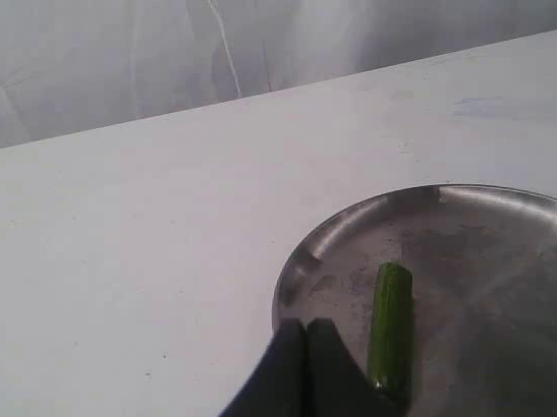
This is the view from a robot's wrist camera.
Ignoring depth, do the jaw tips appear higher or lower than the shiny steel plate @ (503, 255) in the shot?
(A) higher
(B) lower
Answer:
(B)
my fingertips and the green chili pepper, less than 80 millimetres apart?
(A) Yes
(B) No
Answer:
(B)
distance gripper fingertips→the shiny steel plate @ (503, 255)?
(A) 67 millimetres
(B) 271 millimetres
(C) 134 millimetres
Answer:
(B)
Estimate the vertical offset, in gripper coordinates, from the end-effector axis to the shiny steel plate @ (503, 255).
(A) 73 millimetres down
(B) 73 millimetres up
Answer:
(A)
